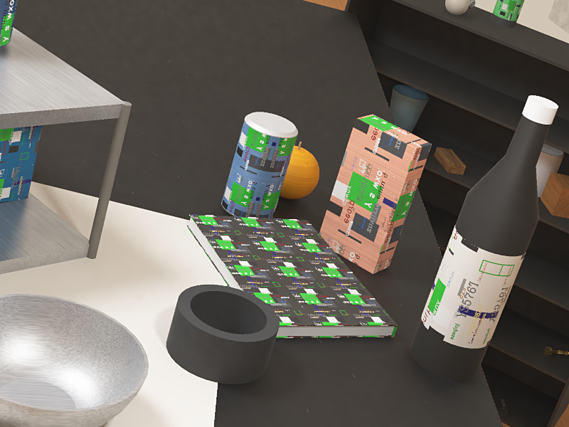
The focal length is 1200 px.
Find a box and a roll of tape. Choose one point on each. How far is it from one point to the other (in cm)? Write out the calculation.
Box: at (373, 192), depth ≈ 139.1 cm
Roll of tape: at (216, 346), depth ≈ 110.1 cm
Difference across the image ≈ 22.2 cm
Depth difference = 139.1 − 110.1 = 29.0 cm
Distance = √(difference across the image² + depth difference²) = √(22.2² + 29.0²) = 36.5 cm
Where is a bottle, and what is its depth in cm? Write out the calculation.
Location: (484, 255)
Edge pixels: (436, 373), (546, 98)
Apparent size = √((546 − 436)² + (373 − 98)²) = 296 px
Actual size ≈ 30.5 cm
Depth = focal length × actual size ÷ apparent size = 1200 × 30.5 ÷ 296 = 123.6 cm
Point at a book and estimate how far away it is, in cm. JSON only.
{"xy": [291, 276], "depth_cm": 131.7}
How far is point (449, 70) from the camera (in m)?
2.651
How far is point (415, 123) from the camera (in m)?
2.655
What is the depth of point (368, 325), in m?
1.265
